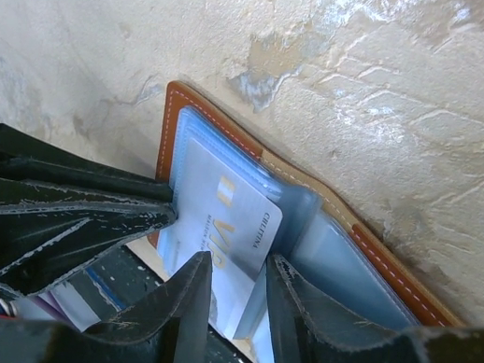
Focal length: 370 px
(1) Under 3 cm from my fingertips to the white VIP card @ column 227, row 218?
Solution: Yes
